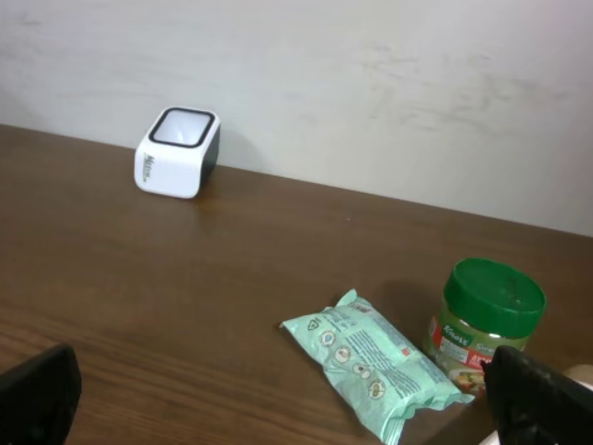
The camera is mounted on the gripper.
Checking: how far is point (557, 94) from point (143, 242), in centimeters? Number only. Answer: 54.2
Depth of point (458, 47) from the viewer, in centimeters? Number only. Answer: 51.7
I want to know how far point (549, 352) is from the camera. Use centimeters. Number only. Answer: 37.0
